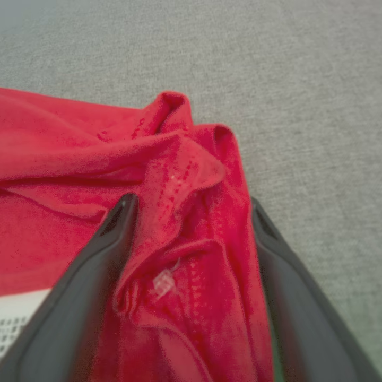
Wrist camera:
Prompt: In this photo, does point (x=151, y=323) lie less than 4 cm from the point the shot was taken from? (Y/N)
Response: N

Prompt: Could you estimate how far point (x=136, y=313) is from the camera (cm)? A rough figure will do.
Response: 8 cm

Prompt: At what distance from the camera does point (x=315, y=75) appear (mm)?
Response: 125 mm

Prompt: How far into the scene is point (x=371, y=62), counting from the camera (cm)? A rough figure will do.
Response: 12 cm

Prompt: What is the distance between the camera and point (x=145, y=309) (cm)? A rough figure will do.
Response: 8 cm

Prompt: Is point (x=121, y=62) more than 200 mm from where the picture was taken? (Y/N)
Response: N

